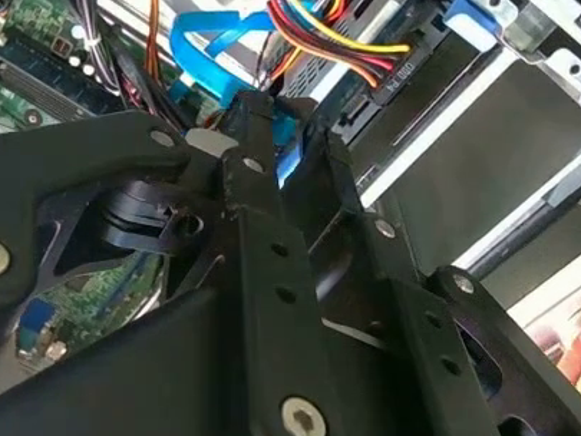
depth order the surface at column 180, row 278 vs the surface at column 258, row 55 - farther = the surface at column 258, row 55
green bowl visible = false
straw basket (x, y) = not found
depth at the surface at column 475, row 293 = 12.0 cm
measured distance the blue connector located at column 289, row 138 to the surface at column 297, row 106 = 1.0 cm
